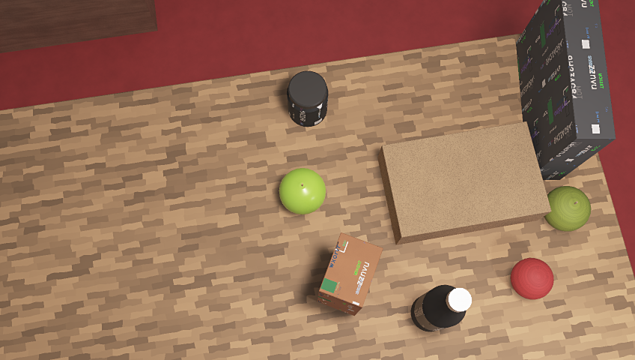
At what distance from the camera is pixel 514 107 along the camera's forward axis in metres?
1.186

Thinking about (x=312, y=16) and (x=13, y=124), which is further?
(x=312, y=16)

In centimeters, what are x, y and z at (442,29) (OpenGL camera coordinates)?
(42.6, 51.3, -226.7)

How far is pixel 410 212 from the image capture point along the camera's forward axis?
105.8cm

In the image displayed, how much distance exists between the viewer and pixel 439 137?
109.3 cm

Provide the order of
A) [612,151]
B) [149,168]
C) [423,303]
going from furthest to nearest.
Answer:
1. [612,151]
2. [149,168]
3. [423,303]

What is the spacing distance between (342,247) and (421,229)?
166mm

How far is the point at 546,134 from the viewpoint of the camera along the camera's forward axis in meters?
1.061

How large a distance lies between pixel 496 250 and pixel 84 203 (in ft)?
2.299

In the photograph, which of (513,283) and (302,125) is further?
(302,125)

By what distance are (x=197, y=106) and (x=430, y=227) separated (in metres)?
0.460

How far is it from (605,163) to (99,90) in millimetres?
1666

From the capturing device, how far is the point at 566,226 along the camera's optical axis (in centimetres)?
107.7

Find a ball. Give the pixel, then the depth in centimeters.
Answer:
(532,278), 103.9 centimeters

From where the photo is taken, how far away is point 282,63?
2.226 metres

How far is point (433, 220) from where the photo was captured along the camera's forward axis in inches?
41.55

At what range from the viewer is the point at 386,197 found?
3.700 ft

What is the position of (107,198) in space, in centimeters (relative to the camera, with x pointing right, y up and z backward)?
(-35.8, -3.1, -113.1)
